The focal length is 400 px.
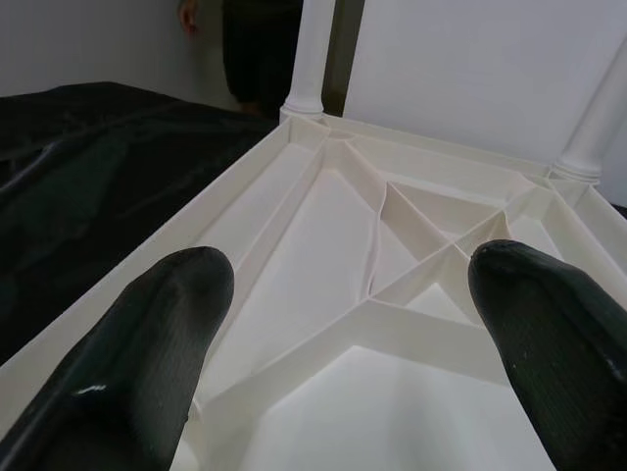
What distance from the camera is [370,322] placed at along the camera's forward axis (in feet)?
0.624

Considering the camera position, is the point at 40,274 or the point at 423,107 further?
the point at 423,107

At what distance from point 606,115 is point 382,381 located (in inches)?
15.36

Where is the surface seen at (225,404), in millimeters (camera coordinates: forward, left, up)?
(145, 34, -63)

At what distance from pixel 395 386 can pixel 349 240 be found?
0.371 feet

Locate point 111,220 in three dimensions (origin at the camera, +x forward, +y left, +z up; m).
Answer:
(0.260, 0.135, 0.008)

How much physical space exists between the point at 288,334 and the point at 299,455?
0.176 ft

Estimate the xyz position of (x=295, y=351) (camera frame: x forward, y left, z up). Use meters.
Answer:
(0.166, 0.009, -0.049)

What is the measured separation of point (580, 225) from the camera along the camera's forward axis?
0.972 feet

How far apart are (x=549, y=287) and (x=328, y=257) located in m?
0.177

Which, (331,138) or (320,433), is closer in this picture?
(320,433)

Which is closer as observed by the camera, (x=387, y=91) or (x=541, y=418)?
(x=541, y=418)

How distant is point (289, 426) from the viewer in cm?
14.6

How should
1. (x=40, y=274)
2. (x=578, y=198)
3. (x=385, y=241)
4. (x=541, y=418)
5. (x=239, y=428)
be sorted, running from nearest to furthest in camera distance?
(x=541, y=418), (x=239, y=428), (x=40, y=274), (x=385, y=241), (x=578, y=198)

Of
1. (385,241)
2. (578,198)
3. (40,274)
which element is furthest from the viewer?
(578,198)

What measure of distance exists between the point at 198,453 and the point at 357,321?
0.088m

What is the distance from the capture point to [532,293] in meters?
0.076

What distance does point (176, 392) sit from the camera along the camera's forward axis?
0.072 metres

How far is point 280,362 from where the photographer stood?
6.34 inches

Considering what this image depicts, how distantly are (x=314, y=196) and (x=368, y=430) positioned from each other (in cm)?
19.3

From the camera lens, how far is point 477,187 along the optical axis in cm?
37.3

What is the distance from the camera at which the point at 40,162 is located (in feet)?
1.004

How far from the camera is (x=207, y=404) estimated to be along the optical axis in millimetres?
143
